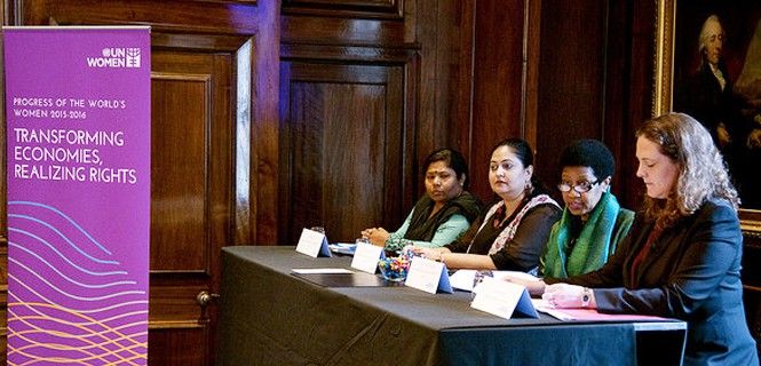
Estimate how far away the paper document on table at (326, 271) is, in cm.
421.3
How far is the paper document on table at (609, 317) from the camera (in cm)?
312.9
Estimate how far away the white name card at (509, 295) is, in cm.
312.1
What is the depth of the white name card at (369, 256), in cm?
429.7
